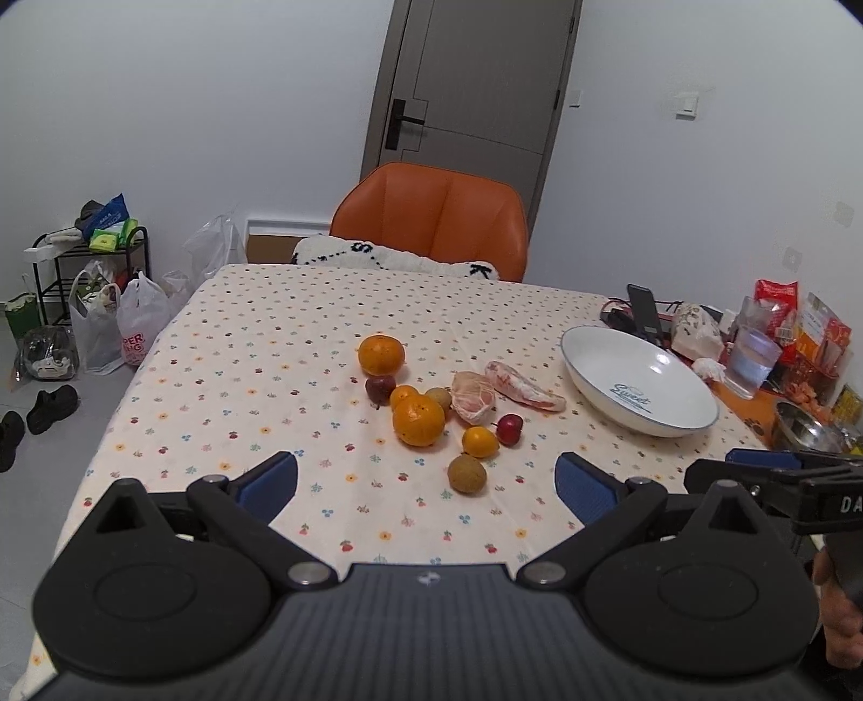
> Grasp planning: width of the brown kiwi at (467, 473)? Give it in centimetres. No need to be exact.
approximately 3 centimetres
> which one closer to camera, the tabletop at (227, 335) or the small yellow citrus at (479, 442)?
the small yellow citrus
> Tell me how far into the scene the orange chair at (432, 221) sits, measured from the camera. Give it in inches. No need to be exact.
approximately 38 inches
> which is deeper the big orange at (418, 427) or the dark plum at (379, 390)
the dark plum
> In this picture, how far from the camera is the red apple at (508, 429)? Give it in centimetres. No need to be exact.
approximately 32 centimetres
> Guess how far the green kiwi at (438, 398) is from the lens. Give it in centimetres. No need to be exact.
approximately 33 centimetres
